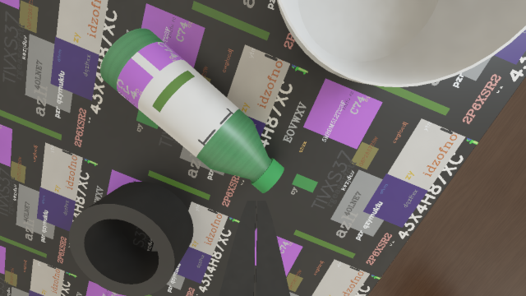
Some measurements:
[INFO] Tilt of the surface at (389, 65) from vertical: 23°
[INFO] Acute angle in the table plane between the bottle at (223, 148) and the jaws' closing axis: 40°
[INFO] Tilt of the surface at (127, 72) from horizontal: 0°
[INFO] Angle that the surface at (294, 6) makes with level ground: 63°
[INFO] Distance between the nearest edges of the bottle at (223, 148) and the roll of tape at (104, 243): 2.8 inches
